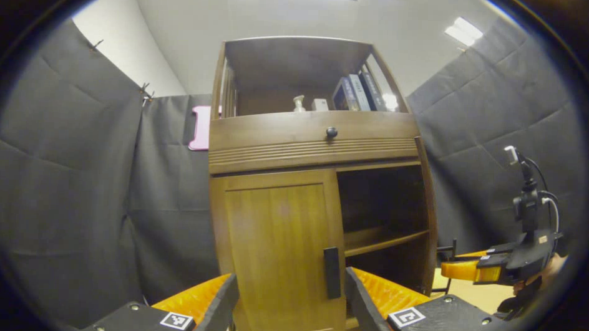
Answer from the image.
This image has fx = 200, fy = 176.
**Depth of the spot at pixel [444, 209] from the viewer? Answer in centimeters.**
~103.6cm

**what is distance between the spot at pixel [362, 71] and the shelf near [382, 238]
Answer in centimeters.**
~83.8cm

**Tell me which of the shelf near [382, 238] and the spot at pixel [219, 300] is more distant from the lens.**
The shelf near [382, 238]

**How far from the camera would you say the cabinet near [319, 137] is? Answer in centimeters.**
~47.8cm

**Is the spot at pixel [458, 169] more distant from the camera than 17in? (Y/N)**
Y

